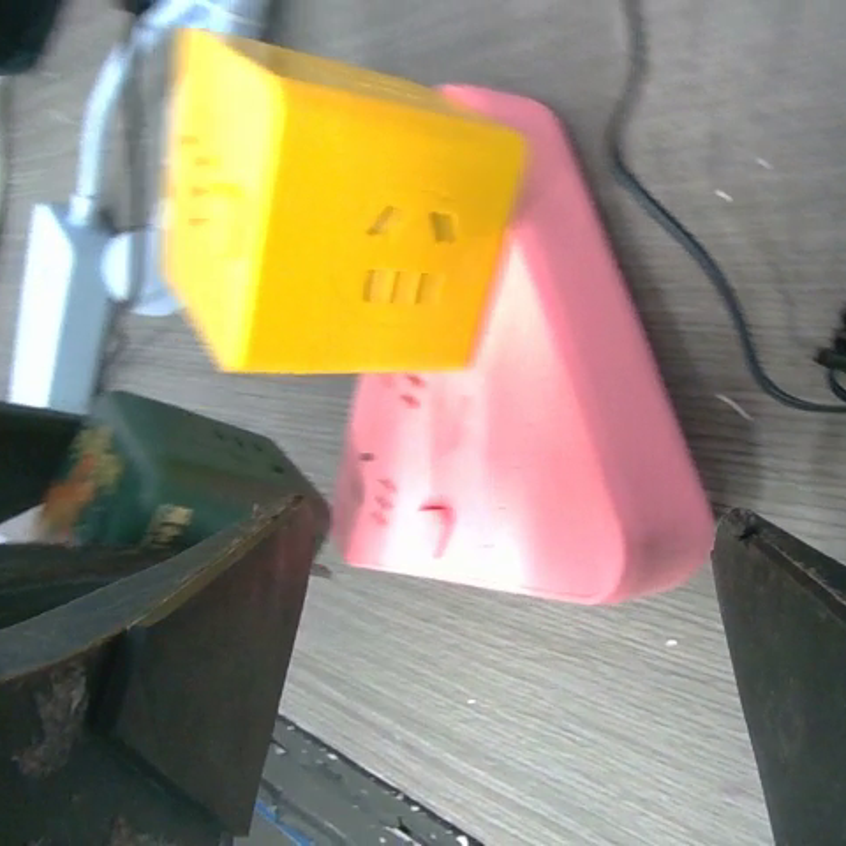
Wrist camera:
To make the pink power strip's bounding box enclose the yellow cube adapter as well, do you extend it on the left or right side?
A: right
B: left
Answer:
B
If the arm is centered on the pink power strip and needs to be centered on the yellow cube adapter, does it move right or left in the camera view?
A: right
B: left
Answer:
B
